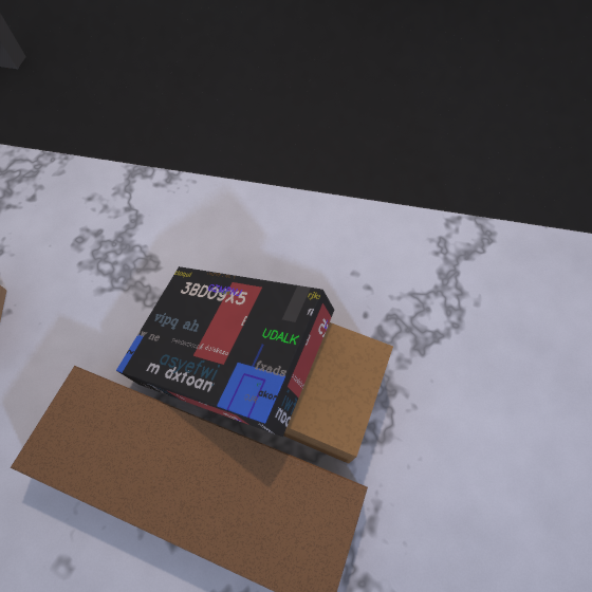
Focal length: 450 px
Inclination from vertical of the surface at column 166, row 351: 67 degrees
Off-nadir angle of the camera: 26 degrees
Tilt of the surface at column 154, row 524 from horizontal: 0 degrees
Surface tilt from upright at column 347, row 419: 90 degrees
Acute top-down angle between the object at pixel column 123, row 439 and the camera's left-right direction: 21 degrees
